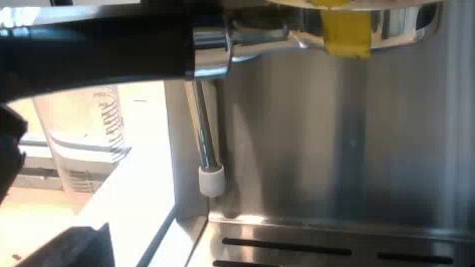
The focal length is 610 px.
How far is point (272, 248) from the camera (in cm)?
31.0
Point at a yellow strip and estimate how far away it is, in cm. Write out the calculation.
Location: (335, 23)
Endpoints: (324, 34), (372, 34)
Size in the image = 372 - 324 = 48 px
Actual size ≈ 1.7 cm
Depth = focal length × actual size / size in the image = 610 × 1.7 / 48 = 21.6 cm
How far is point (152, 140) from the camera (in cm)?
41.6
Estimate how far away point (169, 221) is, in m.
0.343
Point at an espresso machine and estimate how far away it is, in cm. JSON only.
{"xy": [391, 134], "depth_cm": 29.5}
